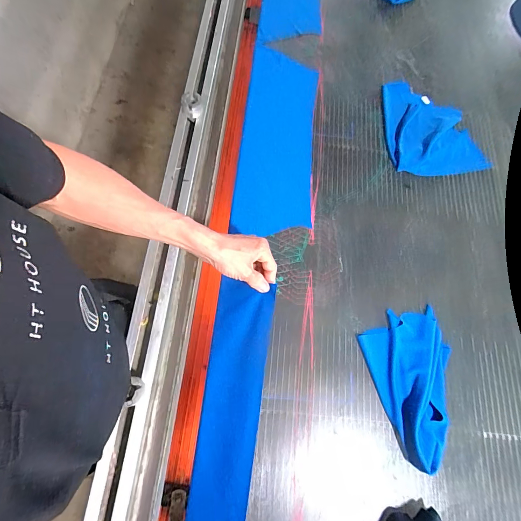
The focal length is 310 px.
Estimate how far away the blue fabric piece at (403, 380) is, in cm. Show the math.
Edges: (386, 312), (442, 458)
Real size ≈ 24.9 cm
Size in pixels = sqrt((442 - 386)^2 + (458 - 312)^2) = 156 px
Distance from the camera = focal length * real size / size in pixels = 310 * 24.9 / 156 = 49.5 cm
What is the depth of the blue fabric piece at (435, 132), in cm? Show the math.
Edges: (391, 162), (490, 163)
Real size ≈ 21.3 cm
Size in pixels = sqrt((490 - 391)^2 + (163 - 162)^2) = 99 px
Distance from the camera = focal length * real size / size in pixels = 310 * 21.3 / 99 = 66.7 cm
